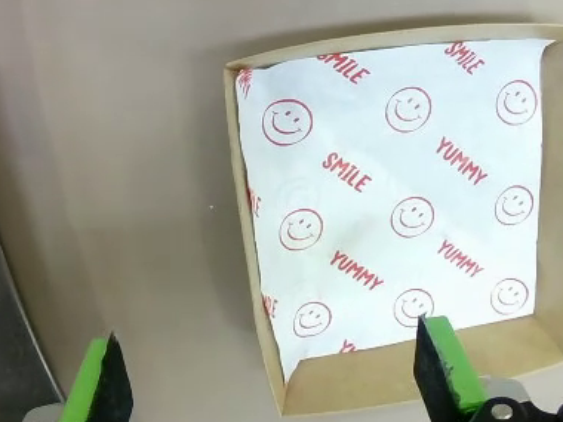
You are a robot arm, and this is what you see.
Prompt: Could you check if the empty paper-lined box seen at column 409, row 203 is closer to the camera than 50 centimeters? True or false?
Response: true

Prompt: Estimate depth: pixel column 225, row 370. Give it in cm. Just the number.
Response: 24.2

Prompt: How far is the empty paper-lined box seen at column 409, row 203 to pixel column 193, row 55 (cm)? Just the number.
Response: 10.0

